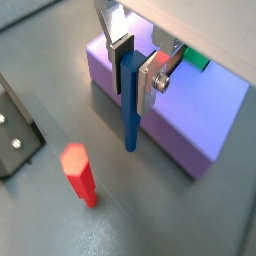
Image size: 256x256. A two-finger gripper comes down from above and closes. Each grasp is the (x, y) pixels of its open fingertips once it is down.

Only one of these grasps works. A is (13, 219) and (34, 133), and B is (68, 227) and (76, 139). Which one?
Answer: B

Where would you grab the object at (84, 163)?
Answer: [[61, 194], [101, 162]]

